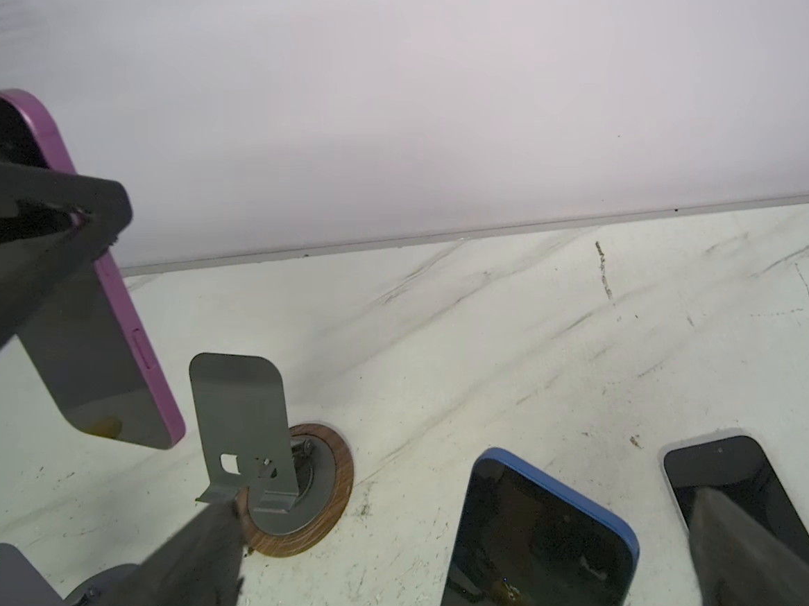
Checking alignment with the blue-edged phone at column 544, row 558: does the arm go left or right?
right
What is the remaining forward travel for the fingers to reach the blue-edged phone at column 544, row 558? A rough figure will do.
approx. 0.06 m
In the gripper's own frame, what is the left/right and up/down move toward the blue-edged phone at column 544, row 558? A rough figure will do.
right 0.03 m, then down 0.10 m
